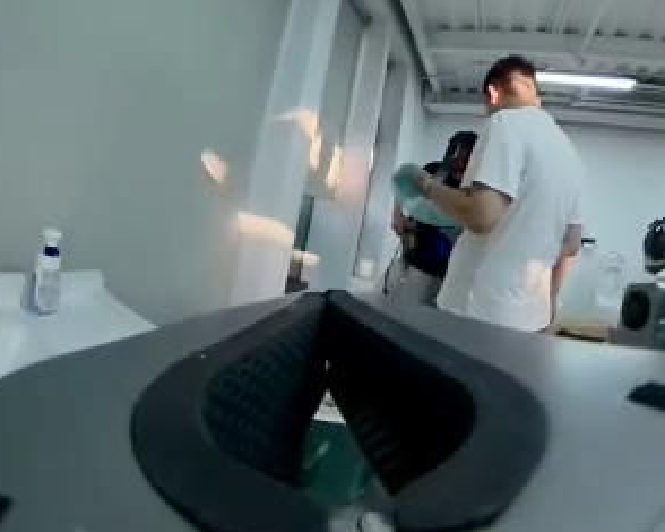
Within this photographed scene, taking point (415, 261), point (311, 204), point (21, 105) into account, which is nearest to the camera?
point (21, 105)

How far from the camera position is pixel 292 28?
1.235m

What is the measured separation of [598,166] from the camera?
3016mm

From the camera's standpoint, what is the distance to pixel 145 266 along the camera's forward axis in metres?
1.022

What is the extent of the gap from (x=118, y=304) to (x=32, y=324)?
19.9 centimetres

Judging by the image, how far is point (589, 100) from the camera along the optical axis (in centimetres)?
268.4

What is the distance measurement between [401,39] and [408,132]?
86.6 cm

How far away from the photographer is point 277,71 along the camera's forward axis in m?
1.285

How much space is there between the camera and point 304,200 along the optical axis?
2.069 m

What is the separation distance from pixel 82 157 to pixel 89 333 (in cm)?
45.2

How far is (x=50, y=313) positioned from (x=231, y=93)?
0.927 metres

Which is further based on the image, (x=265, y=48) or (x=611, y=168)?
(x=611, y=168)

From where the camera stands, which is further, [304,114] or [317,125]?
[317,125]

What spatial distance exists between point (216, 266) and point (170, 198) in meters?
0.386

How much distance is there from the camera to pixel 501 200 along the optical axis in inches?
30.56

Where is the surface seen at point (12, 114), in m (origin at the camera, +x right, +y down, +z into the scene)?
(-0.695, -0.259, 0.514)

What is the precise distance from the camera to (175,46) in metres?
0.813

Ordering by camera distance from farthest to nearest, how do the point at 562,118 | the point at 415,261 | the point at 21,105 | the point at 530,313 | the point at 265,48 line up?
the point at 562,118 → the point at 415,261 → the point at 265,48 → the point at 530,313 → the point at 21,105

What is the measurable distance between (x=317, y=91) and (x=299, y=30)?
0.294m

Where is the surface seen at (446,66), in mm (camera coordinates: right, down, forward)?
(1181, -1898, 2868)

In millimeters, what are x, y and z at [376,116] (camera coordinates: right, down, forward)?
(299, -955, 2055)

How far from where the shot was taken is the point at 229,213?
1.325 m

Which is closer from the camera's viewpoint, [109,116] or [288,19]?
[109,116]
